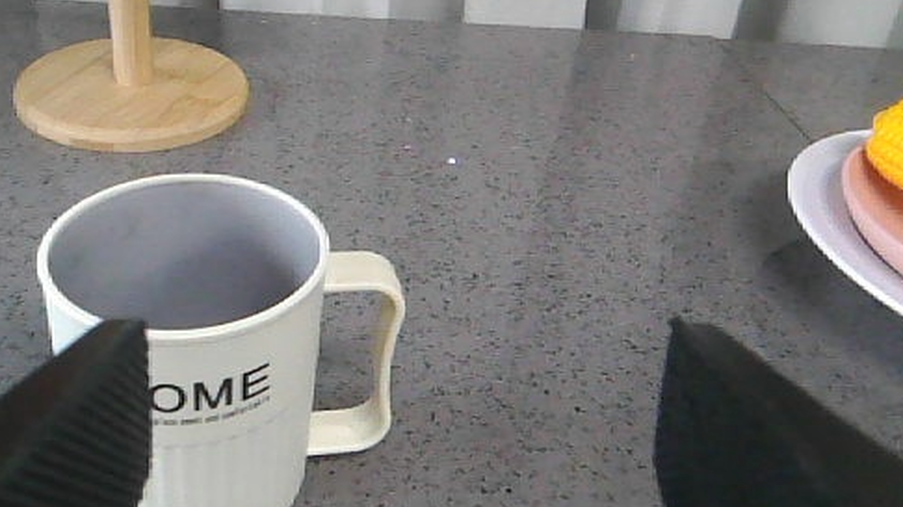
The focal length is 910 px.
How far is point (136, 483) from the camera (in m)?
0.109
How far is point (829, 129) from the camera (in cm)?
59.8
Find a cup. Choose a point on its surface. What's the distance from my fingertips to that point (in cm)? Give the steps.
Where the fingertips would meet: at (422, 415), depth ≈ 11.7 cm
Cup: at (227, 270), depth ≈ 31.8 cm
Forward = object depth − fingertip depth = 31.8 − 11.7 = 20.1 cm
Right of the fingertips ≈ -6.7 cm
Down from the fingertips ≈ 0.4 cm
Distance = √(forward² + right² + down²) = √(20.1² + (-6.7)² + 0.4²) = 21.2 cm
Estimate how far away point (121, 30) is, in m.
0.521
